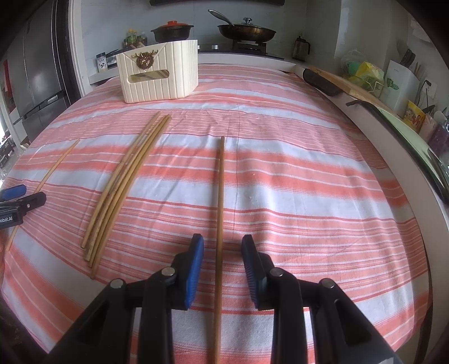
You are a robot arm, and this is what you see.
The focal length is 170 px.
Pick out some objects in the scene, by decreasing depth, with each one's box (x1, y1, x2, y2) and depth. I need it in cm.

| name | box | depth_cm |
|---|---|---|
| gas stove | [198, 40, 284, 60] | 66.8 |
| wooden chopstick | [81, 111, 161, 249] | 19.4 |
| wooden chopstick | [90, 115, 171, 279] | 13.6 |
| wooden chopstick | [85, 118, 164, 267] | 12.0 |

